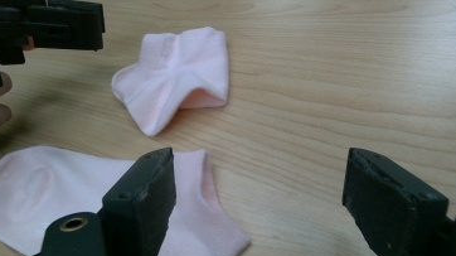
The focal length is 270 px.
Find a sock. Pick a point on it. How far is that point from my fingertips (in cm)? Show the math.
Where the fingertips would meet: at (259, 167), depth ≈ 11.2 cm
Sock: at (175, 78), depth ≈ 21.0 cm
Forward = object depth − fingertip depth = 21.0 − 11.2 = 9.8 cm
Right of the fingertips ≈ -5.6 cm
Down from the fingertips ≈ -6.2 cm
Distance = √(forward² + right² + down²) = √(9.8² + (-5.6)² + (-6.2)²) = 12.9 cm
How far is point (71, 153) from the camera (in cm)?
21.0
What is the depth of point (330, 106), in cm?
17.5
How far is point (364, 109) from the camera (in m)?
0.167
